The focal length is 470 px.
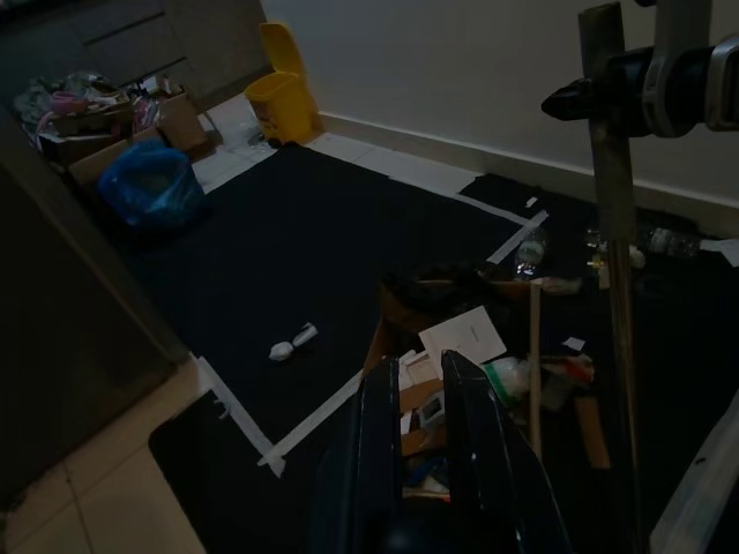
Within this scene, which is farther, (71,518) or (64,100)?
(64,100)

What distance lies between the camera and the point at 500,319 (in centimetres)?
75.4

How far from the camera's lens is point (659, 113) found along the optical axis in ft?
1.00

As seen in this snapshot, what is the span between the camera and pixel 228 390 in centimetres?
96.2

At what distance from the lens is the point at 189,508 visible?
796mm

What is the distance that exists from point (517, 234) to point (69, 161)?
4.369 feet

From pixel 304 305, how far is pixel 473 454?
1.04 metres

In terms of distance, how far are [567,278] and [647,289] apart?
0.15m

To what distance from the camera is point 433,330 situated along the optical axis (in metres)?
0.75

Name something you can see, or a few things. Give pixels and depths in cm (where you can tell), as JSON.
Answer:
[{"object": "yellow bin", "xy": [285, 92]}, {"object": "broom handle", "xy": [612, 254], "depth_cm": 37.7}]

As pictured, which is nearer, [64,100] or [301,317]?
[301,317]

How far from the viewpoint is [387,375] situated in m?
0.10

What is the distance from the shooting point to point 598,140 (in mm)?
346

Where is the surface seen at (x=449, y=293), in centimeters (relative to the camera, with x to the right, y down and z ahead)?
(13.1, 3.0, 78.4)

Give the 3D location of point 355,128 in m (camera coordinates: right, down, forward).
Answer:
(-0.060, -0.527, 1.673)

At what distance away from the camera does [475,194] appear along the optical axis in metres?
1.27

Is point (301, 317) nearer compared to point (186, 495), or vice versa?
point (186, 495)

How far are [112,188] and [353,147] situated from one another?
0.79 metres
